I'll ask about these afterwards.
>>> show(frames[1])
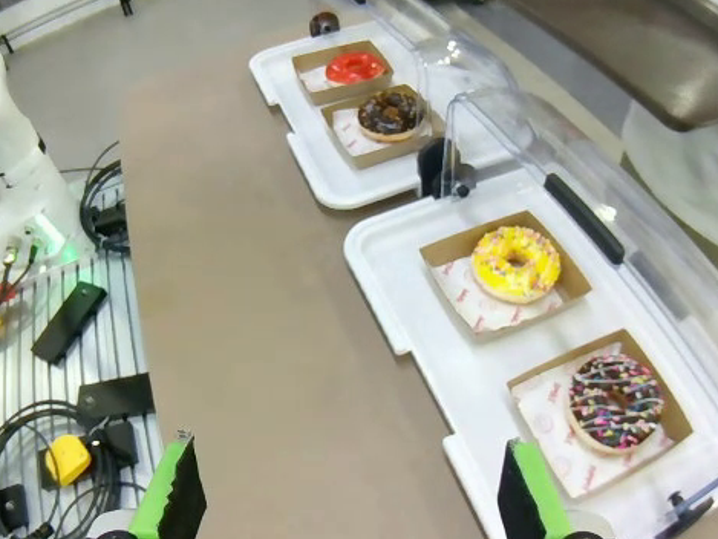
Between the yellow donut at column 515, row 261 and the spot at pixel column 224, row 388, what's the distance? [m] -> ~0.337 m.
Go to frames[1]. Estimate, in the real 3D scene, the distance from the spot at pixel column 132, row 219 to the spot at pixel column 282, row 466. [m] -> ~0.432 m.
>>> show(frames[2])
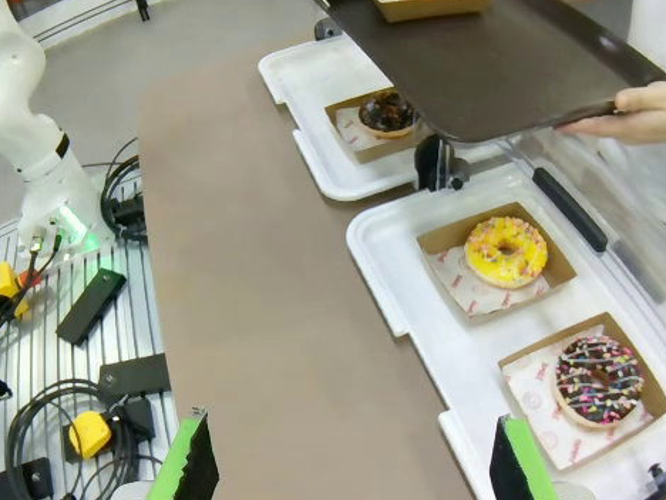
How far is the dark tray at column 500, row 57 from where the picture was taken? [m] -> ~0.516 m.
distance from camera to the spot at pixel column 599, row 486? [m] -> ~0.395 m.
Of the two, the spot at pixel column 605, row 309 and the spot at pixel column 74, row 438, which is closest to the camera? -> The spot at pixel column 605, row 309.
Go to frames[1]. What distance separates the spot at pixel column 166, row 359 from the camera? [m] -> ~0.585 m.
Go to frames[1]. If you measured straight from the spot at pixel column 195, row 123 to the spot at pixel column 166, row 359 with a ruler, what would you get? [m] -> ~0.451 m.
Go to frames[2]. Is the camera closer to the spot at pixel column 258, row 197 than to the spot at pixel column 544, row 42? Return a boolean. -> False
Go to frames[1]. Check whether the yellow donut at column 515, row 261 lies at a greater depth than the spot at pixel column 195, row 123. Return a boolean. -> False
